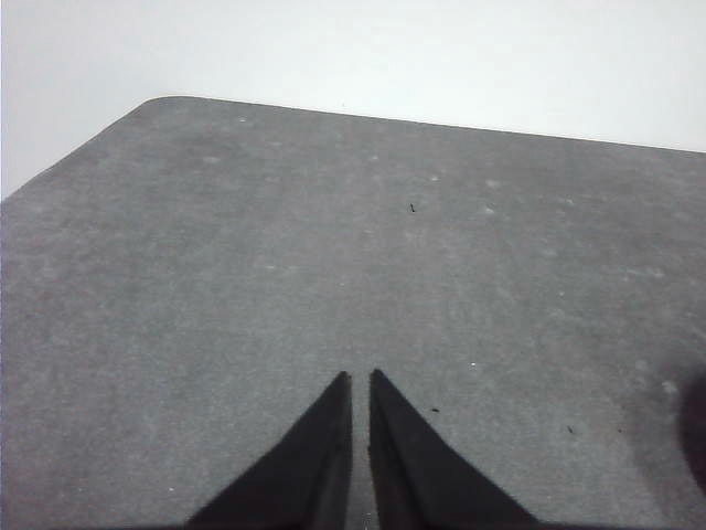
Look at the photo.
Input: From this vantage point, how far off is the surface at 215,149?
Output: 54.6 cm
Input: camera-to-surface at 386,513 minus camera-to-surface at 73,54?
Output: -56.1 cm
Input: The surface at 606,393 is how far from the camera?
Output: 29.4 cm
